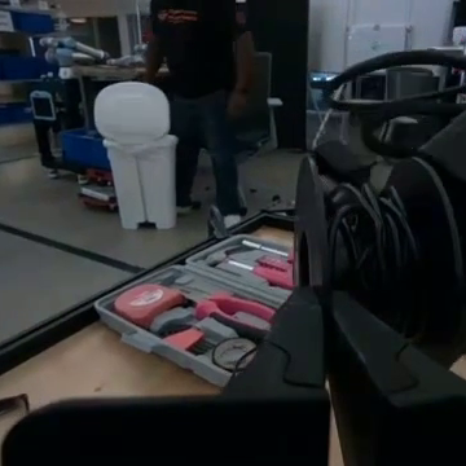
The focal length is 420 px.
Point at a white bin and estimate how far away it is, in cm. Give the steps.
Pixel: (130, 102)
Opposite edges: (125, 83), (157, 227)
Span in pixels = √((157 - 125)² + (227 - 83)²) = 148 px
True span ≈ 89.9 cm
Depth = focal length × true span / span in pixels = 420 × 89.9 / 148 = 255.1 cm
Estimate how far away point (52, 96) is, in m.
3.43
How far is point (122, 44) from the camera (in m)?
5.07
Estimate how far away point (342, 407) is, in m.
0.09
